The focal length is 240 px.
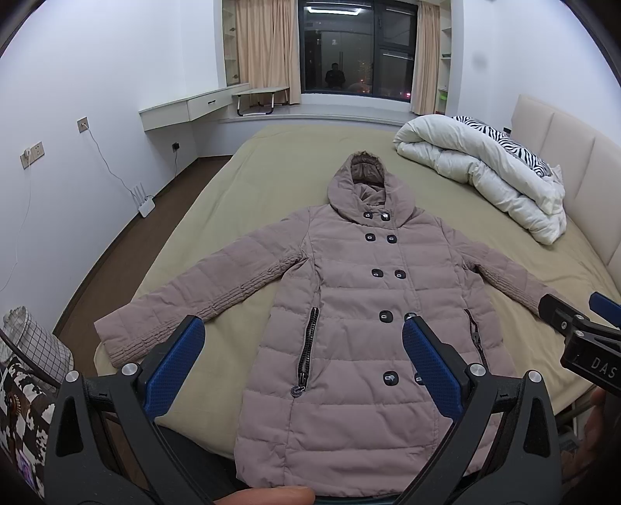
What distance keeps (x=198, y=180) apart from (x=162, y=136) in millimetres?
612

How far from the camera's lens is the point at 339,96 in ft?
9.140

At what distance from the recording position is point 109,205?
1329 mm

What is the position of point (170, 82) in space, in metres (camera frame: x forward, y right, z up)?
(1.636, -1.316, 1.663)

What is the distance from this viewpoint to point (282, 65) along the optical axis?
7.973 feet

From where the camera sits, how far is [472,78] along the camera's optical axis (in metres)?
1.622

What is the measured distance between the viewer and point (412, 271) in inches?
20.78

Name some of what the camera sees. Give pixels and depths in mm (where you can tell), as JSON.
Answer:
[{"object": "checked basket", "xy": [35, 342]}, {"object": "mauve hooded padded coat", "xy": [361, 310], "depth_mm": 453}, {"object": "bed", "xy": [271, 175], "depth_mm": 921}]

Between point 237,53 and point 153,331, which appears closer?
point 153,331

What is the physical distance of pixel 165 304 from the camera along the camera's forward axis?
0.459 m

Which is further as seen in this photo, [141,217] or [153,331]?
[141,217]

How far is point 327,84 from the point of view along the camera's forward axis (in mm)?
2774

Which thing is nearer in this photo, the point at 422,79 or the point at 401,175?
the point at 401,175

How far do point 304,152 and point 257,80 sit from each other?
241.2 centimetres

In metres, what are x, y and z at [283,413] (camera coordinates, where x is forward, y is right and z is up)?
(0.309, -0.032, -0.251)

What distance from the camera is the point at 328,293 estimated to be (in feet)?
1.596

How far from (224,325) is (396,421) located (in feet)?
1.215

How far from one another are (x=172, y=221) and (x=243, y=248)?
4.748 ft
